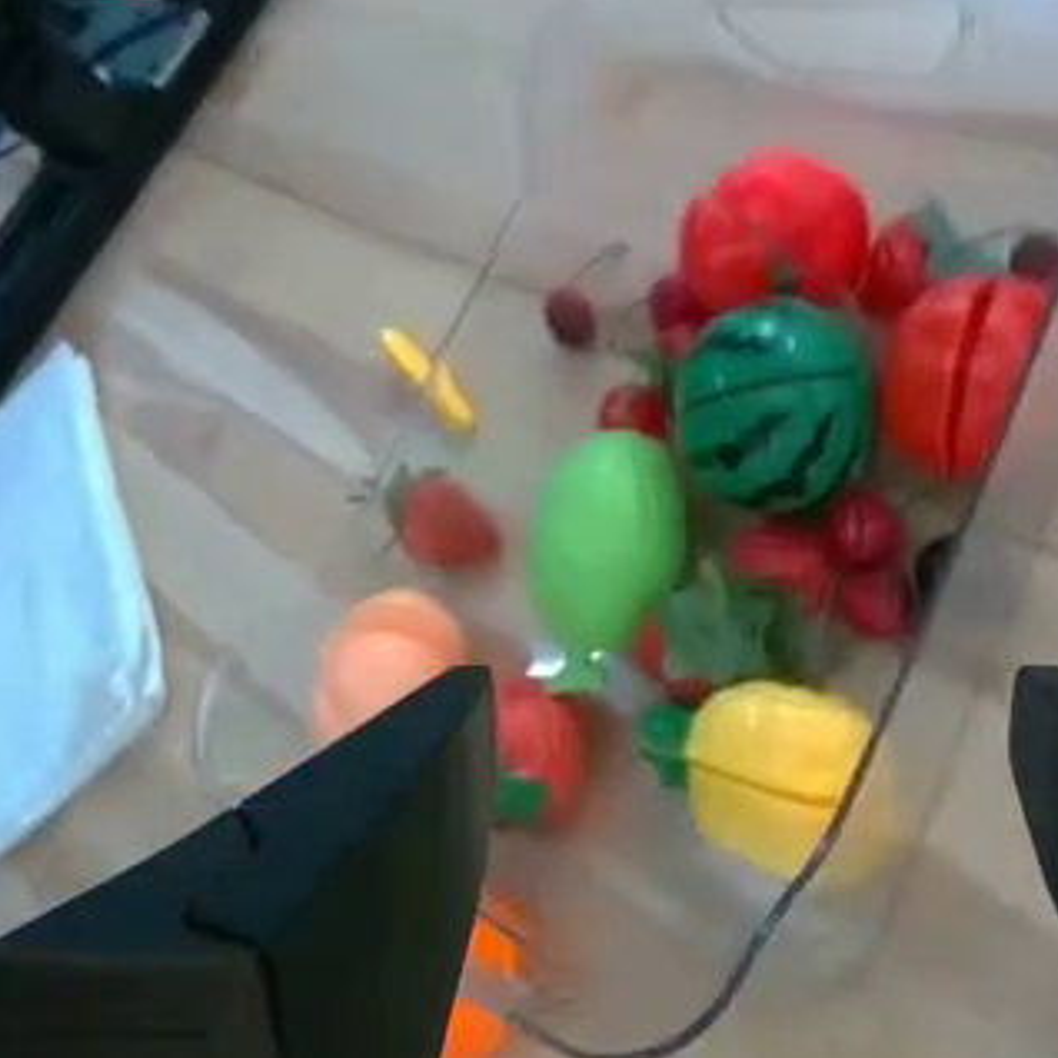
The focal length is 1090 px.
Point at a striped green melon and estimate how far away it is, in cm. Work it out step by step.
Position in the image: (770, 387)
Edges: (773, 301), (773, 510)
Size in the image = 510 - 301 = 209 px
Physical size ≈ 5.9 cm
Distance = focal length · physical size / size in the image = 1090 · 5.9 / 209 = 30.8 cm
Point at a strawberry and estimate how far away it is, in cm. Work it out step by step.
Position in the image: (444, 527)
Edges: (396, 481), (481, 566)
Size in the image = √((481 - 396)² + (566 - 481)²) = 120 px
Physical size ≈ 4.2 cm
Distance = focal length · physical size / size in the image = 1090 · 4.2 / 120 = 38.1 cm
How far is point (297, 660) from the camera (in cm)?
41.8
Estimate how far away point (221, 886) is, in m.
0.063
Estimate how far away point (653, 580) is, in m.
0.316
